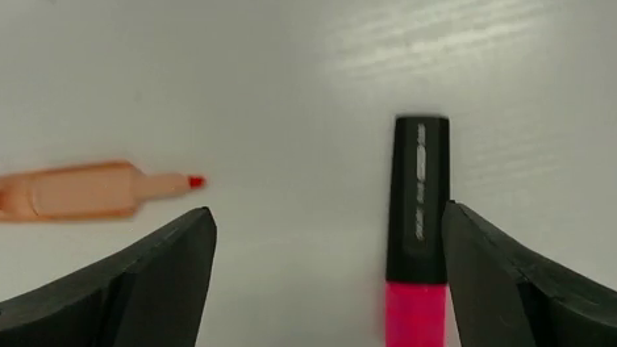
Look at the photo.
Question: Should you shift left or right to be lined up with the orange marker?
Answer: Left

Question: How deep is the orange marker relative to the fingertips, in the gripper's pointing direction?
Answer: 2.4 inches

